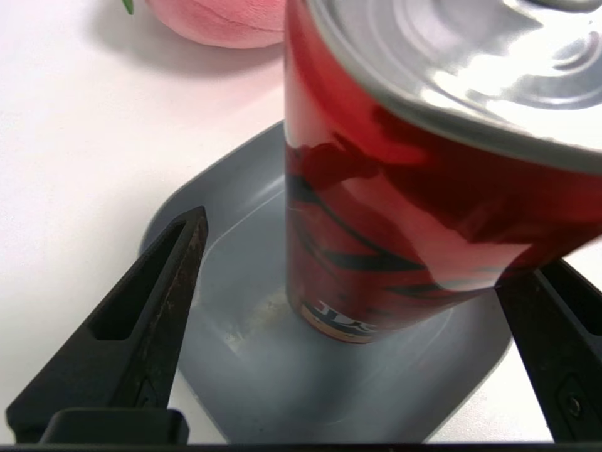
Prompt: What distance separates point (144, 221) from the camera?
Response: 0.19 meters.

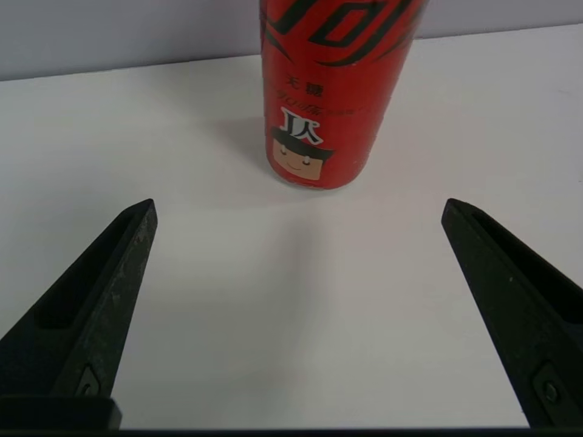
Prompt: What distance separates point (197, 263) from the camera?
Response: 0.20 meters.

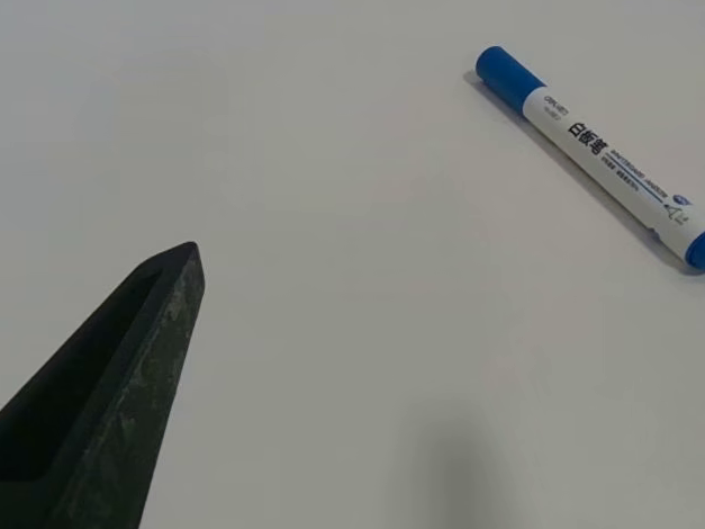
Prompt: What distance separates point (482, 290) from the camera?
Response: 0.24 meters.

